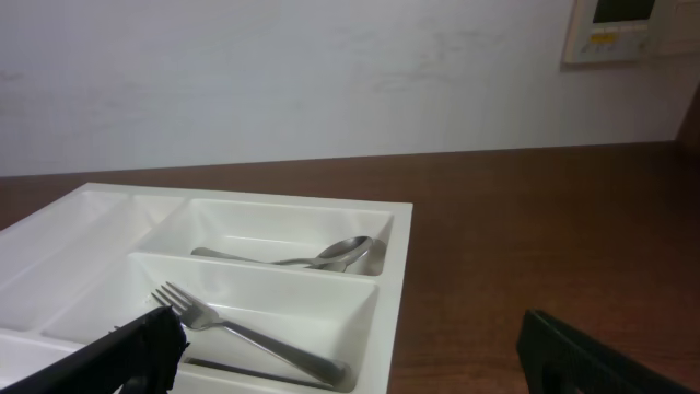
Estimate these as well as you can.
The arm's lateral step to align the jaws with the utensil seen at <200, 317> is 13.3 cm to the left.
Aligning the TCP with the tray seen at <105, 244> requires a shift to the left.
Seen from the camera, the spoon seen at <346, 251> lies at a depth of 36.5 cm.
In the pointing direction, the distance still to close between the jaws and the tray seen at <105, 244> is 26.5 cm.
The along-axis distance from the fingertips to the utensil seen at <200, 317> works out to 17.1 cm.
